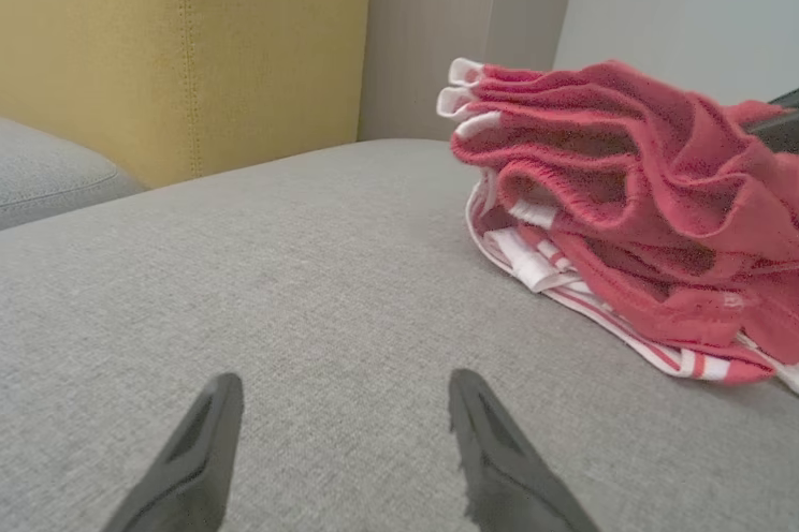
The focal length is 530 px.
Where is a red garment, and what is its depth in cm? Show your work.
Position in the image: (653, 203)
Edges: (619, 338), (685, 91)
Size in the image = sqrt((685 - 619)**2 + (338 - 91)**2) = 256 px
Real size ~ 9.9 cm
Distance from the camera = focal length * real size / size in the image = 530 * 9.9 / 256 = 20.5 cm
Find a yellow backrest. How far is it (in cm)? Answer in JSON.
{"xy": [105, 31], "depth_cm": 54.0}
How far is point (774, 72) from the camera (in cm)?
61.7
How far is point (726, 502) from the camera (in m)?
0.165
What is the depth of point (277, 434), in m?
0.160
